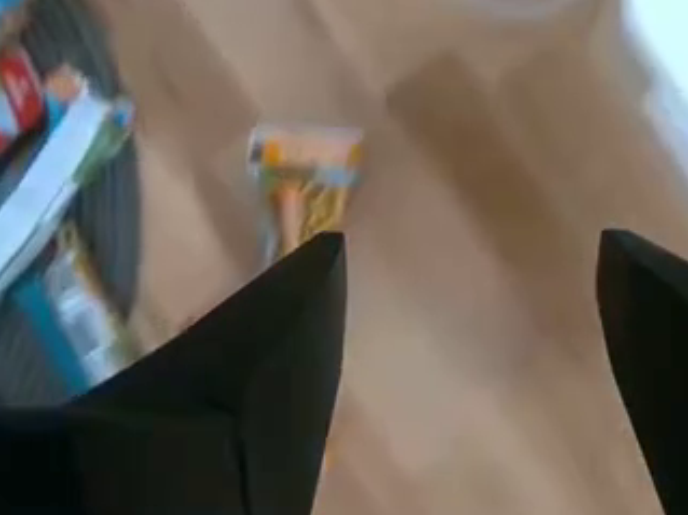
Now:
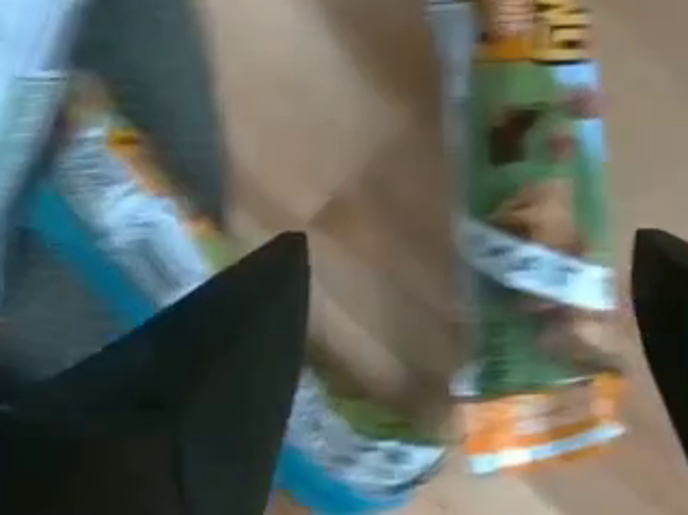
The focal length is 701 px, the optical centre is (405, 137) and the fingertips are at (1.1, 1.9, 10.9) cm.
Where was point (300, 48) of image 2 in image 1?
[193, 229]
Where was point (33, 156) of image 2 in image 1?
[28, 263]
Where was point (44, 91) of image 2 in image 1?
[46, 232]
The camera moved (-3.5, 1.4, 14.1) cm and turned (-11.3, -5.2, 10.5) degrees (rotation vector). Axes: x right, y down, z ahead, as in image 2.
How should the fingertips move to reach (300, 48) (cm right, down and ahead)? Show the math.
Match in image 1: (193, 229)
Lens distortion: small
Without the rotation = (193, 229) rotated by (11.3, 5.2, -10.5) degrees = (270, 120)
Disparity in y = 120 - 48 = 72 px
Pixels from centre = 120 - 137 = -17 px
Depth = (focal length * move down - pixels from centre * move ahead) / disparity = (701 * 1.4 - (-17) * 14.1) / 72 = (981.4 - (-239.7)) / 72 = 1221.1 / 72 = 17.0 cm
Right of the camera = (x - centre x) * depth / focal length = (300 - 405) * 17.0 / 701 = -2.5 cm
Down from the camera = (y - centre y) * depth / focal length = (48 - 137) * 17.0 / 701 = -2.2 cm
From the fingertips = (right, down, depth) - fingertips = (-2.5, -2.2, 17.0) - (1.1, 1.9, 10.9) = (-3.6, -4.1, 6.1) cm
Between the fingers? no
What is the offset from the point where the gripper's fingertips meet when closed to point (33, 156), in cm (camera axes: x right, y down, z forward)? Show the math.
Match in image 1: (28, 263)
Lens distortion: small
Without the rotation = (28, 263) rotated by (11.3, 5.2, -10.5) degrees = (129, 178)
Disparity in x = 129 - 33 = 96 px
Pixels from centre = 129 - 405 = -276 px
Depth = (focal length * move right - pixels from centre * move ahead) / disparity = (701 * (-3.5) - (-276) * 14.1) / 96 = (-2453.5 - (-3891.6)) / 96 = 1438.1 / 96 = 15.0 cm
Right of the camera = (x - centre x) * depth / focal length = (33 - 405) * 15.0 / 701 = -8.0 cm
Down from the camera = (y - centre y) * depth / focal length = (156 - 137) * 15.0 / 701 = 0.4 cm
From the fingertips = (right, down, depth) - fingertips = (-8.0, 0.4, 15.0) - (1.1, 1.9, 10.9) = (-9.1, -1.5, 4.1) cm
Between the fingers? no
